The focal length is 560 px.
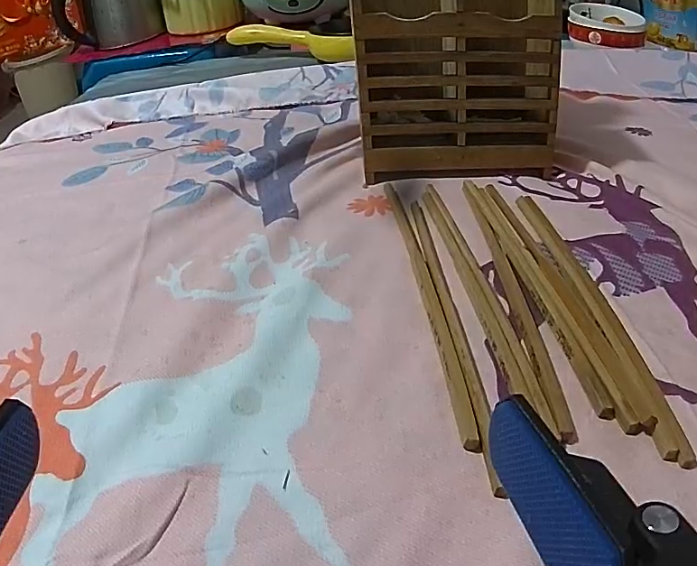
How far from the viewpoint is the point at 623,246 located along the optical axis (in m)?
0.30

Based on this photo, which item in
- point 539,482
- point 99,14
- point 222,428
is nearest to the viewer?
point 539,482

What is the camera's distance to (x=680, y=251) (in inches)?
11.53

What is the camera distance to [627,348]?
0.23m

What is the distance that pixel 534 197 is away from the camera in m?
0.36

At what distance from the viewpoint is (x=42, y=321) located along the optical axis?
261 mm

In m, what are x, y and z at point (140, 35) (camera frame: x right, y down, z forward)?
(-0.390, -0.476, 0.936)

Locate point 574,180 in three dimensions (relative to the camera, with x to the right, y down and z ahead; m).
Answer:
(0.166, -0.071, 0.377)

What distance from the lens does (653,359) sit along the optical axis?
22.9cm

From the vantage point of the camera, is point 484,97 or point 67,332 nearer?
point 67,332

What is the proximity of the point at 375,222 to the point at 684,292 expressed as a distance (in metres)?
0.19

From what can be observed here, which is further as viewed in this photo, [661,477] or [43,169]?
[43,169]

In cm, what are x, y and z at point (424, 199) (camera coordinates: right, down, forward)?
(5.0, -5.3, 35.3)

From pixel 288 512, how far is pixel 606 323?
0.17 metres

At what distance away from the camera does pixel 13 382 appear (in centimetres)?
22.3

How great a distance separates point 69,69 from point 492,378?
6.411ft

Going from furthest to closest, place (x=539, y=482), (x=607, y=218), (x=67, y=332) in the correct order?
(x=607, y=218) > (x=67, y=332) > (x=539, y=482)

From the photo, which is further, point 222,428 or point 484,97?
point 484,97

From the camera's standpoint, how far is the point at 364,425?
0.21 m

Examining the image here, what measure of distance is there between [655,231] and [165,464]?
306 mm

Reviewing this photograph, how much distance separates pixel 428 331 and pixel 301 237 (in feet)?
0.35

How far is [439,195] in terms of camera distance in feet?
1.19

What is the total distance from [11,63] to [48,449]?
199.5cm
